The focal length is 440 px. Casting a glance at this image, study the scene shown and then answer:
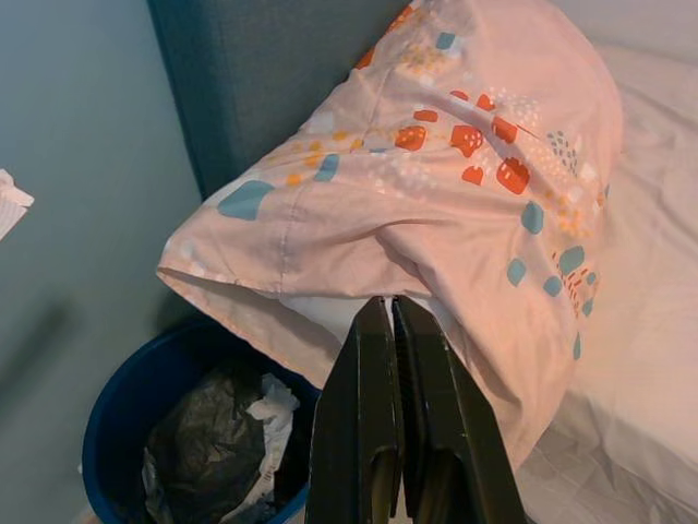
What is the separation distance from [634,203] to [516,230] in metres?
0.355

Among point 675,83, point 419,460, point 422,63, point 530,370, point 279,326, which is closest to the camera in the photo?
point 419,460

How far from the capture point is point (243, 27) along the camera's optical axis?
1.272 ft

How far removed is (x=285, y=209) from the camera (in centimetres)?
36.8

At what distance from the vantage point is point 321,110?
0.475 meters

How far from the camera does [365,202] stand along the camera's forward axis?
1.193 feet

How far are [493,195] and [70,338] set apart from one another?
47.7 cm

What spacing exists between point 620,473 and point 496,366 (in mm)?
211

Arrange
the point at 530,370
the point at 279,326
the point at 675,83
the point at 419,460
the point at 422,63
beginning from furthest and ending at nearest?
1. the point at 675,83
2. the point at 422,63
3. the point at 279,326
4. the point at 530,370
5. the point at 419,460

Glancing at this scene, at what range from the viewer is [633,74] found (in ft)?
2.870

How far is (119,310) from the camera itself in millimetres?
538

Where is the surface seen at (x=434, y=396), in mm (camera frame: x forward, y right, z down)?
(75, 14, 24)

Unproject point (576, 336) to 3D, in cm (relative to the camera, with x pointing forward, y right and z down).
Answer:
(39.1, 19.8, 7.1)

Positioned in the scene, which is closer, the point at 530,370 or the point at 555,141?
the point at 530,370

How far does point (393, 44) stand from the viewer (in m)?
0.530

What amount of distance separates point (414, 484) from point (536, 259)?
339 mm

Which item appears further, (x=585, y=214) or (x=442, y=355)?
(x=585, y=214)

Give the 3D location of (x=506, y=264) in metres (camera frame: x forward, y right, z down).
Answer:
(0.366, 0.128, 0.007)

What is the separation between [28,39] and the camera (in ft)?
1.116

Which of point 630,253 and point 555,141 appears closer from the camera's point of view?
point 555,141

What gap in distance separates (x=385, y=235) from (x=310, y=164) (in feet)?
0.324

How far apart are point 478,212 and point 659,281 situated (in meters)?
0.299

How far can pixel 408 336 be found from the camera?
0.286ft
